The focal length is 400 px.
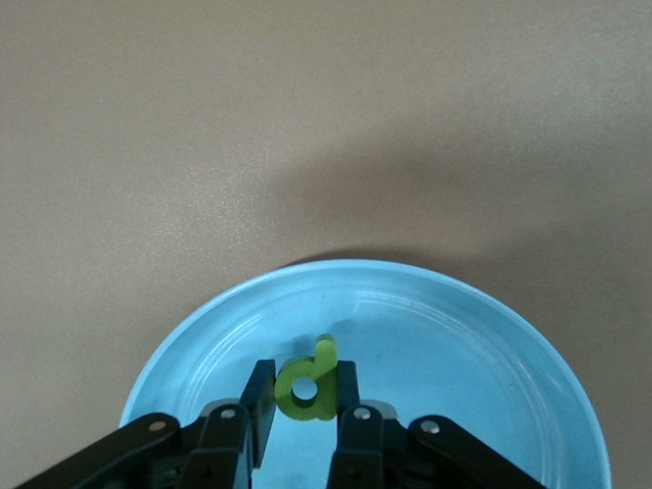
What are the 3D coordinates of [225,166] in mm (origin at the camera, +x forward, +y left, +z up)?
(172, 45, 36)

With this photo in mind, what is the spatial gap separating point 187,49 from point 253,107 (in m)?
0.037

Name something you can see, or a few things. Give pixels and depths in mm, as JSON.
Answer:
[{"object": "blue plate", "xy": [489, 345], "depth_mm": 164}]

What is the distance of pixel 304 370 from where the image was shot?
14.9 centimetres

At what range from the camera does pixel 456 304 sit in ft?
0.511

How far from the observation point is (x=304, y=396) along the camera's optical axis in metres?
0.168

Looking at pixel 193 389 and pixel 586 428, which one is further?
pixel 193 389

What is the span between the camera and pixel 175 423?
112 mm

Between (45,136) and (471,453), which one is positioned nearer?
(471,453)

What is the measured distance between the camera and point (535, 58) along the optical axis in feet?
0.519

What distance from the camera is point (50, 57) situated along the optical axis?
17.1 centimetres

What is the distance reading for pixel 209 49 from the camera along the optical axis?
16.6cm

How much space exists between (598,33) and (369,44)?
91 mm

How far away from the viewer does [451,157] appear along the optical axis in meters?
0.165

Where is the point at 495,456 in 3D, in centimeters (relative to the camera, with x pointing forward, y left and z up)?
(9.7, -4.1, -5.2)

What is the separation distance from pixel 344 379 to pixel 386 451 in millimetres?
39

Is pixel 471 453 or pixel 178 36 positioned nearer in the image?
pixel 471 453

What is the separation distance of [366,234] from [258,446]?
92 mm
